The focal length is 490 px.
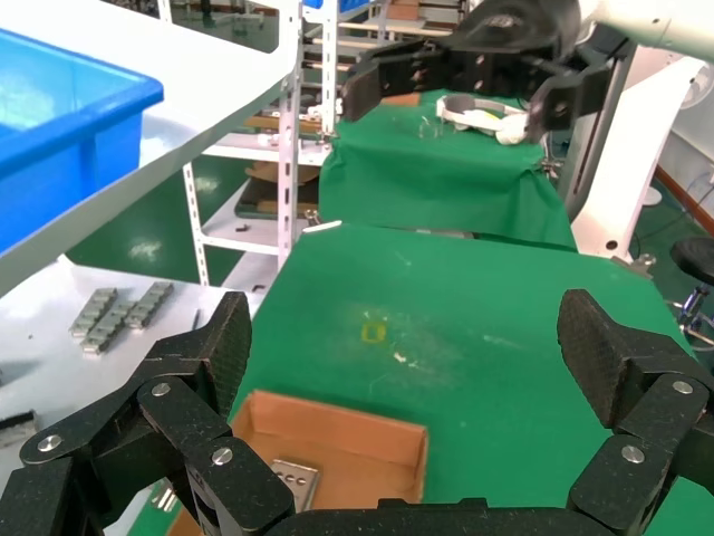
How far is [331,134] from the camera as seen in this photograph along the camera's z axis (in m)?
1.297

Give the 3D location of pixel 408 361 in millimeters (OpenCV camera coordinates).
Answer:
(64, 115, 598)

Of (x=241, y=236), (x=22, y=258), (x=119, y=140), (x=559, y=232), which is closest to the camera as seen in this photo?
(x=22, y=258)

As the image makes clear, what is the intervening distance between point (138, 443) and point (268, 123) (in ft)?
5.166

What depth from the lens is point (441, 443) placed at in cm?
49.8

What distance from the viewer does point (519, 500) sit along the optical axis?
44.8 cm

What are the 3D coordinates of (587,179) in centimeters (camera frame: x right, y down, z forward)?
(84.5, -32.6, 175.5)

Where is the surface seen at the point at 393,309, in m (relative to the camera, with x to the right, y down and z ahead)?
(0.051, 0.059, 0.681)

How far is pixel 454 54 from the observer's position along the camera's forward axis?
0.305 meters

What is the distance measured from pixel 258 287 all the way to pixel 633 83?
1468 millimetres

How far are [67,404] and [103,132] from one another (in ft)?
1.599

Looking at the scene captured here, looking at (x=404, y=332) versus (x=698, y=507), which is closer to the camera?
(x=698, y=507)

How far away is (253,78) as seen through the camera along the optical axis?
1.951 feet

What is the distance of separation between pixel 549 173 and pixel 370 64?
1093 millimetres

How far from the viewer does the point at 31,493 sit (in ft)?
0.270

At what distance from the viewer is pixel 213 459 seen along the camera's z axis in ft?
0.285

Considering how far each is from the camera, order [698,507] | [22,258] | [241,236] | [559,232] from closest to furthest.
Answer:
[22,258] < [698,507] < [559,232] < [241,236]

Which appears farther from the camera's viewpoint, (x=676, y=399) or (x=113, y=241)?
(x=113, y=241)

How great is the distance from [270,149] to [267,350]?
3.224 ft

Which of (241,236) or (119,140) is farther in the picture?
(241,236)

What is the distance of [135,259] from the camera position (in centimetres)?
217.4

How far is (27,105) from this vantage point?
368mm

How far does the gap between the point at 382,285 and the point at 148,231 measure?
1973 millimetres
